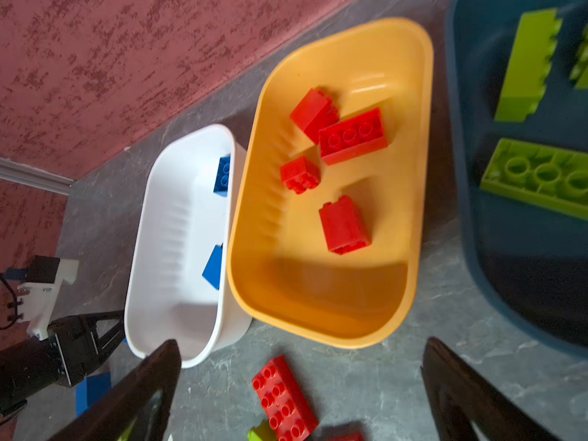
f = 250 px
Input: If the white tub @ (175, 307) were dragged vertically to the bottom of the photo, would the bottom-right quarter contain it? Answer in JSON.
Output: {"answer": "no"}
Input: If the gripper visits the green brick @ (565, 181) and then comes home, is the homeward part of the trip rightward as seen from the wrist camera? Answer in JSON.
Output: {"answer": "no"}
